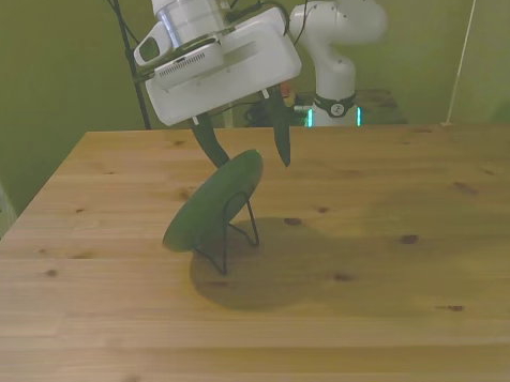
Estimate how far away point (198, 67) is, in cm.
50.3
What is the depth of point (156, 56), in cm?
49.7
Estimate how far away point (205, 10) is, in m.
0.460
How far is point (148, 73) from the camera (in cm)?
51.7
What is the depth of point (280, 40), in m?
0.457
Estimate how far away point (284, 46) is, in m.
0.460
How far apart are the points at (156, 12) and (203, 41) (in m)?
0.061
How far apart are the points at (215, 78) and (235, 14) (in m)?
0.077
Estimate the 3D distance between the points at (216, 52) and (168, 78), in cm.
7.7
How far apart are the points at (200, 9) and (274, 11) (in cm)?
8.2
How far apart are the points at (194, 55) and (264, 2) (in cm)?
9.9
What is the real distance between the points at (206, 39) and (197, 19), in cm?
2.5
